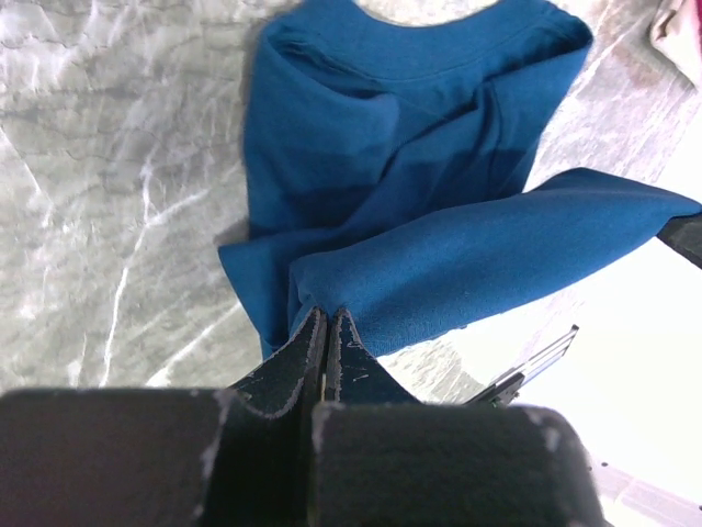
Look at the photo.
Along the viewing direction, how far away is the surface at (25, 283)? 159 millimetres.
Estimate the camera's range to the surface at (193, 91). 160 millimetres.
What's the z-distance of the surface at (77, 372) from the camera? 192 millimetres.
Which one is less deep in the scene, the surface at (251, 164) or the surface at (45, 197)? The surface at (45, 197).
Give me the depth of the surface at (109, 47). 137 millimetres.
